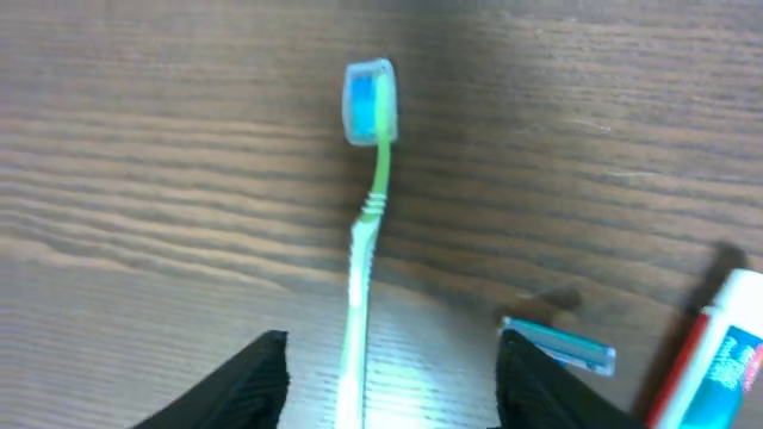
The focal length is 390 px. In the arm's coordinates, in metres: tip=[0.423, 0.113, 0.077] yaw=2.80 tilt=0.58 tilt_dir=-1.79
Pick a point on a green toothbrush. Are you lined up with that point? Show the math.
Green toothbrush: pixel (371, 227)
Where the gripper would land: (396, 308)
Error right in the picture ≈ -0.012 m
Error up in the picture ≈ 0.038 m
Picture right, in the arm's axes = (cos(yaw), sin(yaw)) = (cos(2.80), sin(2.80)) = (-0.942, 0.335)
Picture up, in the arm's axes = (-sin(yaw), cos(yaw)) = (-0.335, -0.942)
Move = error right × picture right + error up × picture up = -0.012 × (-0.942, 0.335) + 0.038 × (-0.335, -0.942) = (-0.001, -0.040) m
Goal = tip + move = (0.423, 0.113) + (-0.001, -0.040) = (0.422, 0.073) m
Distance to move = √((-0.001)² + (-0.040)²) = 0.040 m
Lined up (within 0.02 m)? 0.040 ≥ 0.02, so no
